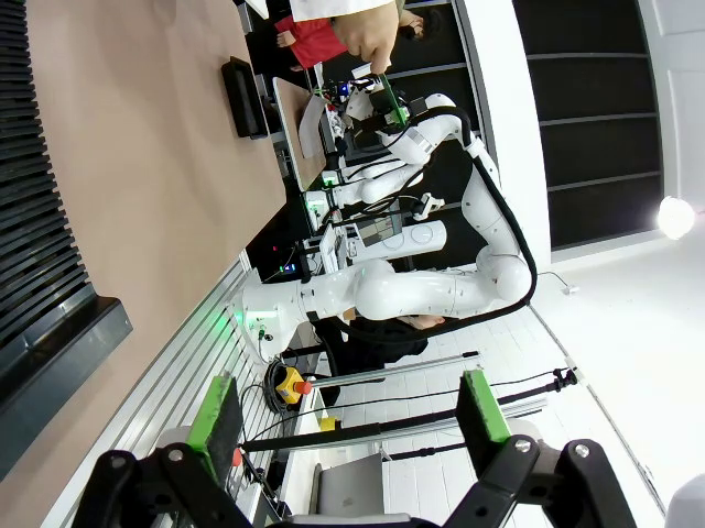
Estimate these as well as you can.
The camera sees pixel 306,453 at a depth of 1.10 meters.
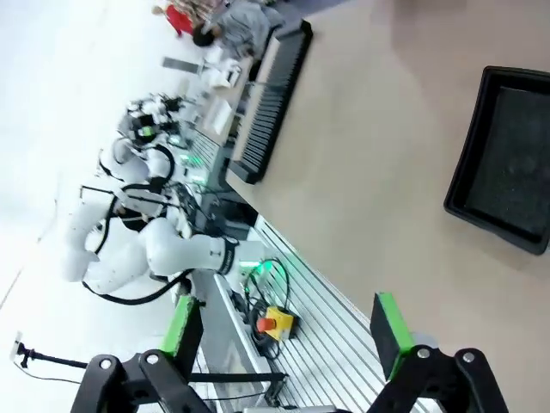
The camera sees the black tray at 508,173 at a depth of 0.27 meters.
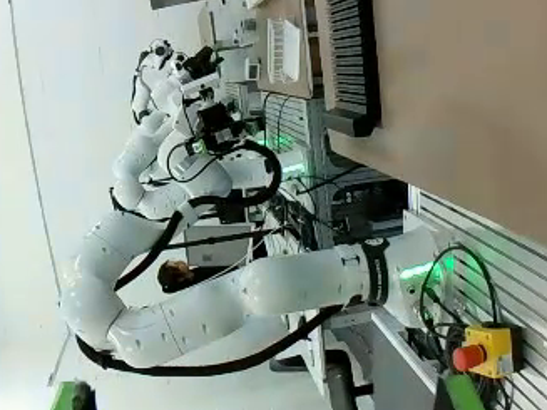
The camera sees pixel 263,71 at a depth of 2.76 meters.
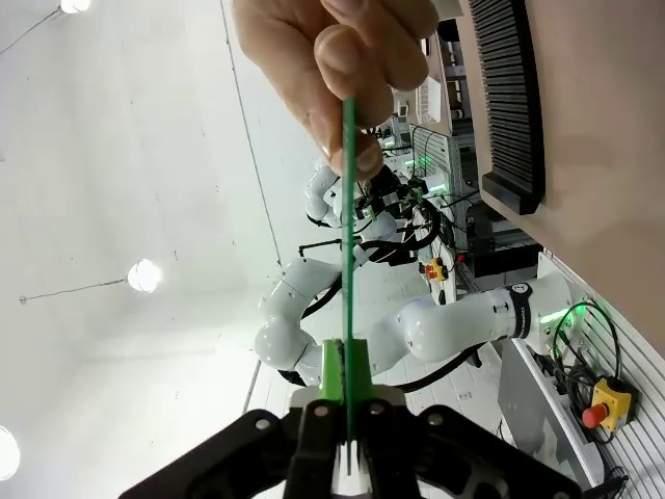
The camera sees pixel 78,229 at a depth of 4.62 meters.
